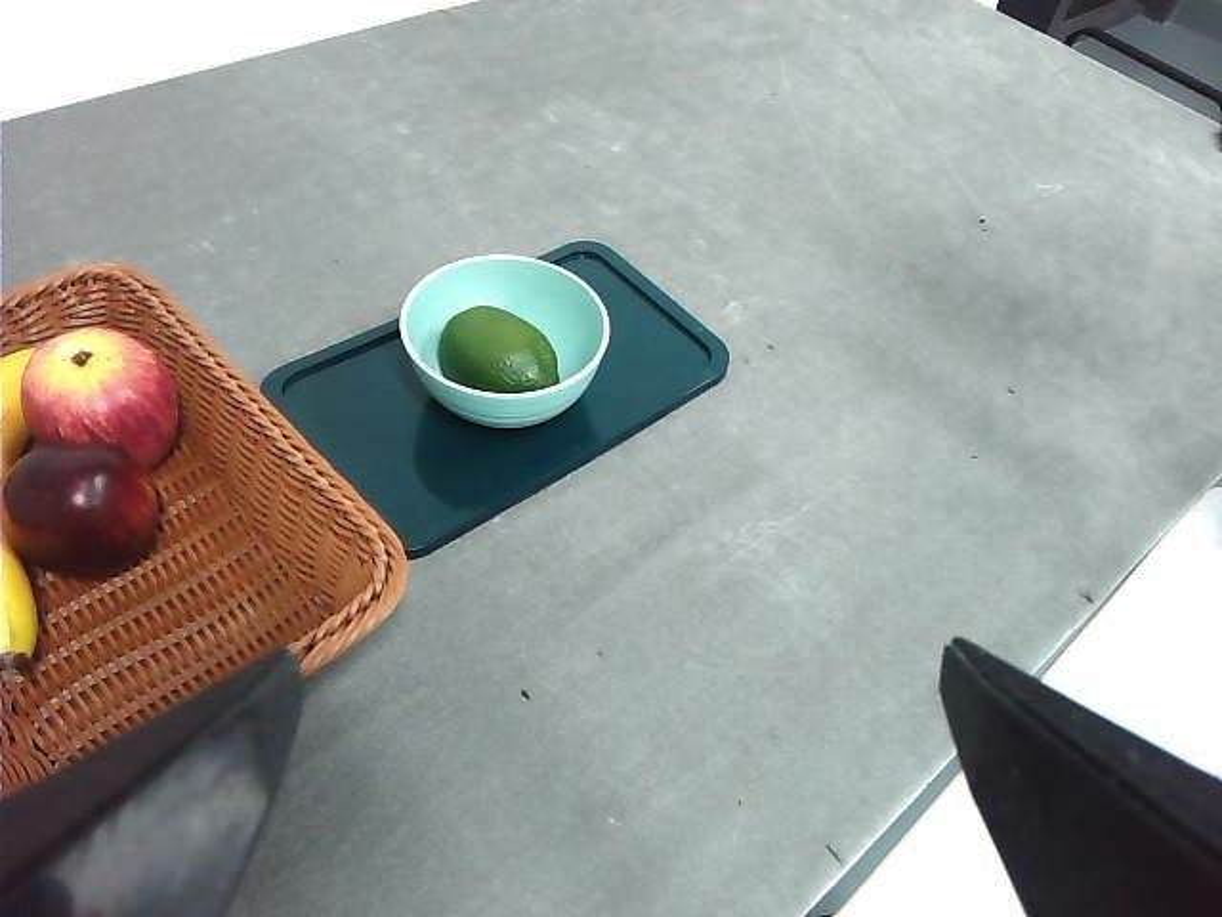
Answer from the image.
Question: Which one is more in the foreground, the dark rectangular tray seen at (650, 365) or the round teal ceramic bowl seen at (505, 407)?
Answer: The round teal ceramic bowl.

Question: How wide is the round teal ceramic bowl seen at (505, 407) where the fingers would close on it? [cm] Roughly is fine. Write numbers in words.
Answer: Twelve centimetres.

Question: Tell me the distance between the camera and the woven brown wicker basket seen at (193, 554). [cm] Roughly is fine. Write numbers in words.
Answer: Forty-four centimetres.

